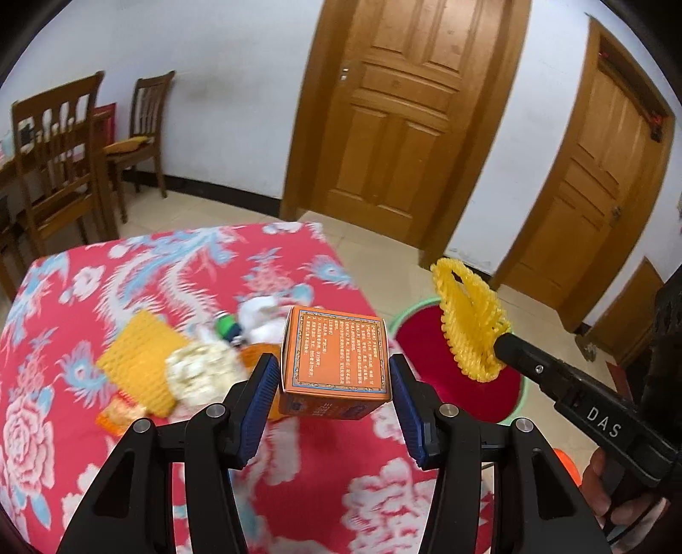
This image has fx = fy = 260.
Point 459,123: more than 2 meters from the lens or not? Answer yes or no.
No.
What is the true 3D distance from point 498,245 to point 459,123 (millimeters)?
~727 millimeters.
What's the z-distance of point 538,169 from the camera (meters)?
~0.936 meters.
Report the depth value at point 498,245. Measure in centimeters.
~127.4 centimeters.
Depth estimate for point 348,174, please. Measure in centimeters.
~149.2 centimeters.
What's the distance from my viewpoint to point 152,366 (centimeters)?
~17.9 centimeters.
